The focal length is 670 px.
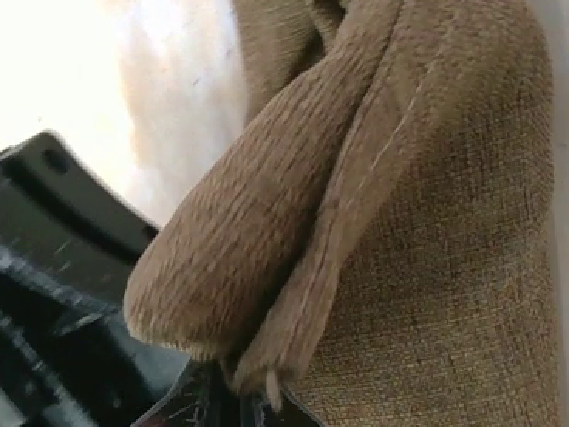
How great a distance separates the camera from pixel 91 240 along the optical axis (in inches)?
6.49

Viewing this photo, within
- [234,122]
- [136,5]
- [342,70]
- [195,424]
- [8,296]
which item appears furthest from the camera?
[136,5]

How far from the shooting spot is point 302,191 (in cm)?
11.5

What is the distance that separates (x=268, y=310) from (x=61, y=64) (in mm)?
208

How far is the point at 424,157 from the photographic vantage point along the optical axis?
0.135 meters

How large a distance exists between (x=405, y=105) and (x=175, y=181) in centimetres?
13.7

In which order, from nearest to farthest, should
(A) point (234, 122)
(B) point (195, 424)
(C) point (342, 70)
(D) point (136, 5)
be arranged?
(B) point (195, 424) → (C) point (342, 70) → (A) point (234, 122) → (D) point (136, 5)

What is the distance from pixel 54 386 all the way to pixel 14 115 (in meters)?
0.224

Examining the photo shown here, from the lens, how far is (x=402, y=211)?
0.140m

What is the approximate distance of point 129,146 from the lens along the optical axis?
0.857ft

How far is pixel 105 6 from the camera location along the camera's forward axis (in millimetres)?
249

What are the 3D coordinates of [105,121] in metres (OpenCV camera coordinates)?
(-0.072, -0.037, 0.270)

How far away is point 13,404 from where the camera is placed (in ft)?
0.460

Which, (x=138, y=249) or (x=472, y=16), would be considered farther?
(x=138, y=249)

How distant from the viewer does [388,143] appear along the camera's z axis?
0.121 meters

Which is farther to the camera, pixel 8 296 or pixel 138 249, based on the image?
pixel 138 249

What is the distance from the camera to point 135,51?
0.796 ft

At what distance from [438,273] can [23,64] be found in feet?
0.796

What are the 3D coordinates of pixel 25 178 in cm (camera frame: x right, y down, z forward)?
(-6.4, -0.8, 16.2)

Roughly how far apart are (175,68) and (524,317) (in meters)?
0.141

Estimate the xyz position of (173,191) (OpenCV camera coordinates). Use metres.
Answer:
(-0.041, -0.008, 0.246)

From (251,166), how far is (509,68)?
0.178 feet
